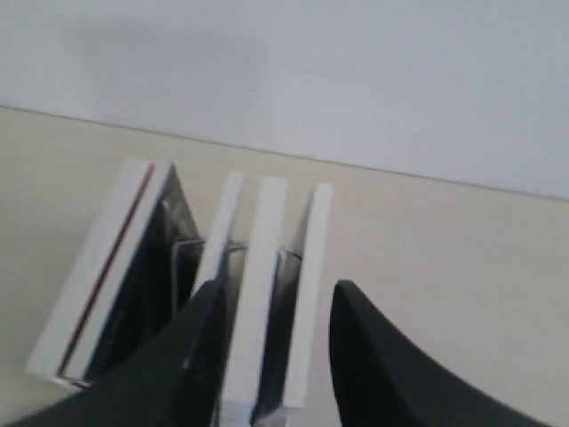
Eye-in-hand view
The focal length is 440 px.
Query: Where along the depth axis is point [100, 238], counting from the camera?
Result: 0.274 meters or so.
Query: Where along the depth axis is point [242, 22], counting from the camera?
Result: 0.418 meters or so.
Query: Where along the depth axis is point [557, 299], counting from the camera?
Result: 0.487 meters or so.
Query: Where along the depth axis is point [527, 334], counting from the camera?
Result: 0.465 meters or so.
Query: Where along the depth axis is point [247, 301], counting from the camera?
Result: 0.251 meters or so.
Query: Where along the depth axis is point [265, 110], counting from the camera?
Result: 0.517 meters or so.
